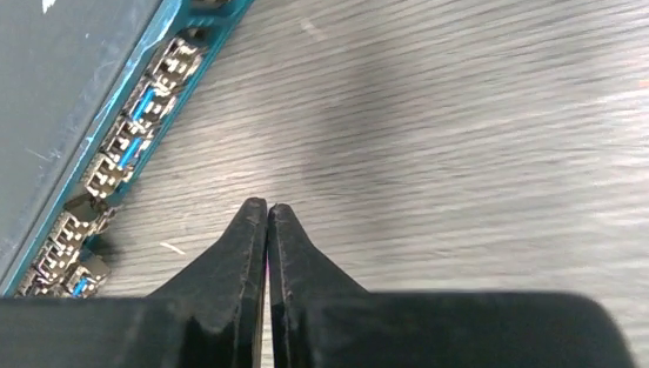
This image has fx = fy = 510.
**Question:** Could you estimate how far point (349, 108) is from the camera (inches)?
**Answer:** Approximately 6.1 in

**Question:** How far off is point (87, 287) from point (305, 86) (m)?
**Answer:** Approximately 0.112 m

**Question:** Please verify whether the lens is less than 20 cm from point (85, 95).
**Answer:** Yes

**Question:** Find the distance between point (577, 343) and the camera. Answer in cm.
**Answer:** Approximately 3.5 cm

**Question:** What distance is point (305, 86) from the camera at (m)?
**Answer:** Approximately 0.157 m

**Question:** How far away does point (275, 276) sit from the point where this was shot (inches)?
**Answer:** Approximately 4.2 in

